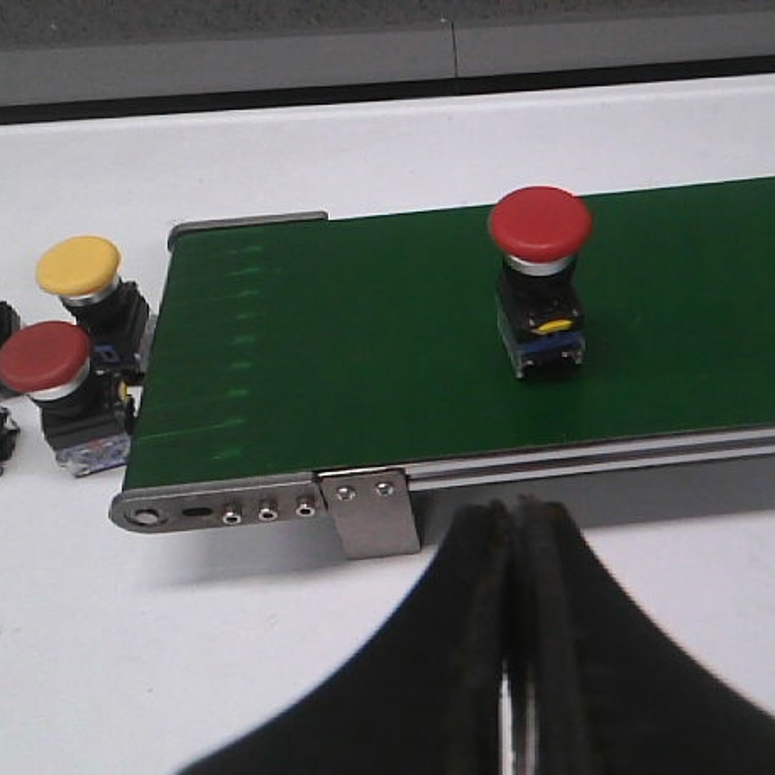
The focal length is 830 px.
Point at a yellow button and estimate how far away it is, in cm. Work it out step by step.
Location: (85, 285)
Opposite edges: (36, 267), (119, 267)
Apparent size = 119 - 36 = 83 px
Physical size ≈ 3.8 cm
Distance from the camera = focal length * physical size / apparent size = 830 * 3.8 / 83 = 38.0 cm
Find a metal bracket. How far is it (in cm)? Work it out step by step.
Location: (376, 513)
Opposite edges: (332, 521), (410, 506)
Apparent size = sqrt((410 - 332)^2 + (521 - 506)^2) = 79 px
Physical size ≈ 3.4 cm
Distance from the camera = focal length * physical size / apparent size = 830 * 3.4 / 79 = 35.7 cm
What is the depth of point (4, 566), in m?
0.383
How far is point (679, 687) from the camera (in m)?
0.072
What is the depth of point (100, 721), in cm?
34.0
